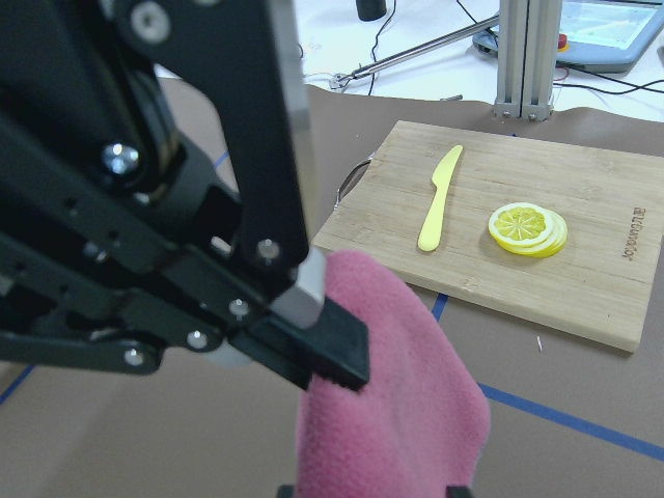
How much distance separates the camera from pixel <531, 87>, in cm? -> 58.7 centimetres
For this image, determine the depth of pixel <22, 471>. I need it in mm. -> 461 millimetres
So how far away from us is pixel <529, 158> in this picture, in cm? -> 55.8 centimetres
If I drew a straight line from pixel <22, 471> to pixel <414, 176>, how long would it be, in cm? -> 51.5 centimetres
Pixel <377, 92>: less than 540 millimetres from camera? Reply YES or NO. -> NO
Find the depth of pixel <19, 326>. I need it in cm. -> 13.1 centimetres
